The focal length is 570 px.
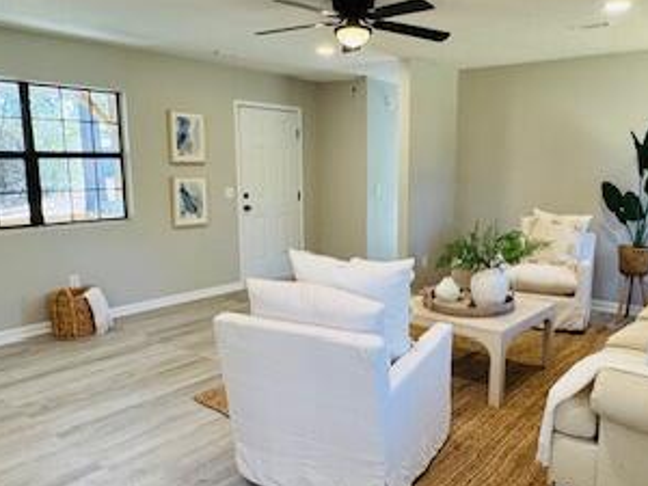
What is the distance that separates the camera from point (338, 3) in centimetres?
324

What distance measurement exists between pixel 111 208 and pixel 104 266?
0.53 m

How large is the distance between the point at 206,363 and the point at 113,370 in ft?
1.99

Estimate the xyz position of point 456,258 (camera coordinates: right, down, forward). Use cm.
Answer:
(85, 10, 351)

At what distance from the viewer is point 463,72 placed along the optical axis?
595cm

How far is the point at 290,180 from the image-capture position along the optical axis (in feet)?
22.4

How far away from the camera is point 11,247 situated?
15.3 ft

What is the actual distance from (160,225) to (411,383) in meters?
3.85

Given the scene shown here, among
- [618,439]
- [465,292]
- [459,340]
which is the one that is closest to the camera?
[618,439]

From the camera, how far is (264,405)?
2.34 m

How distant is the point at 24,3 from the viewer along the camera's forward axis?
376 centimetres

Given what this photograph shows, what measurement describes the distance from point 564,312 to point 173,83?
4.05 metres

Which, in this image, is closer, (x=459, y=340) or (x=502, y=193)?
(x=459, y=340)

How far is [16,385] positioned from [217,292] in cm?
253

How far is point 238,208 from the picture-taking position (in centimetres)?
625

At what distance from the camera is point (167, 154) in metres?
5.54

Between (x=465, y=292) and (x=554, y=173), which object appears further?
(x=554, y=173)

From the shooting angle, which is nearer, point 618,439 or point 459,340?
point 618,439

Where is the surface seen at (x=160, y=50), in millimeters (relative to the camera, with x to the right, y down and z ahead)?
(-1432, -1718, 5283)

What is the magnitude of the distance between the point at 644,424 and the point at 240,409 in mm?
1558

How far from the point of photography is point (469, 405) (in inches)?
126

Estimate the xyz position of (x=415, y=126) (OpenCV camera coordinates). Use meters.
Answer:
(0.90, -1.11, 5.40)

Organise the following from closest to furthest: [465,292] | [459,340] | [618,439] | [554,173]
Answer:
[618,439], [465,292], [459,340], [554,173]
